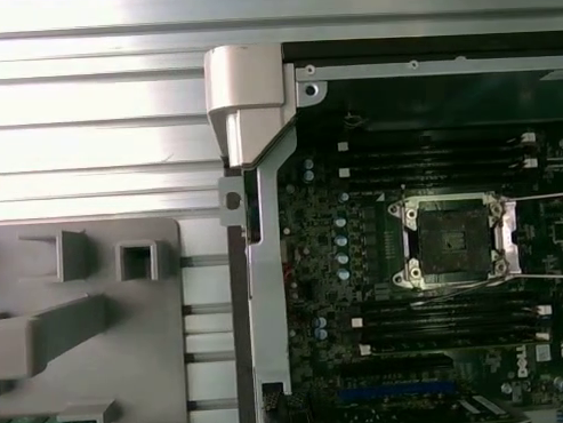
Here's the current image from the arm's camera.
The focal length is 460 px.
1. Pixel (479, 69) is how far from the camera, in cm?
About 22.3 centimeters.
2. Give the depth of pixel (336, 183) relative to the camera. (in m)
About 0.360 meters.
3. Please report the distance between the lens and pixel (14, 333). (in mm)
About 221 millimeters.
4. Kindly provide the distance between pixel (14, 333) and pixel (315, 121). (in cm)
About 23.0 centimeters.
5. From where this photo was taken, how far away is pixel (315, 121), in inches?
About 12.9 inches.
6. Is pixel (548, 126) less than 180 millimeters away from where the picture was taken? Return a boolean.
False
